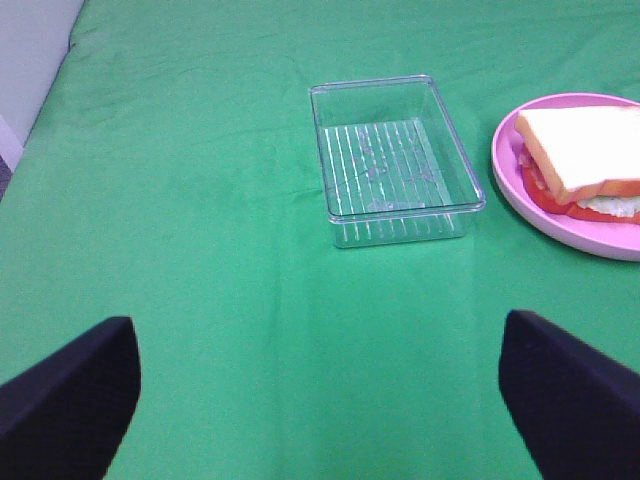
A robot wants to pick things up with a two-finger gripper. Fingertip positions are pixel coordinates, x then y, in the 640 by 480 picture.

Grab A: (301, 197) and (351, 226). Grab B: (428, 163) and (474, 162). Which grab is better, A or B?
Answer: B

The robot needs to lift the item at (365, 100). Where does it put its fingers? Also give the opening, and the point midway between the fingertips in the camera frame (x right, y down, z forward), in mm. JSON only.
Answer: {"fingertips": [[419, 153], [473, 150]], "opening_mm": 54, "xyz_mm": [129, -67, 496]}

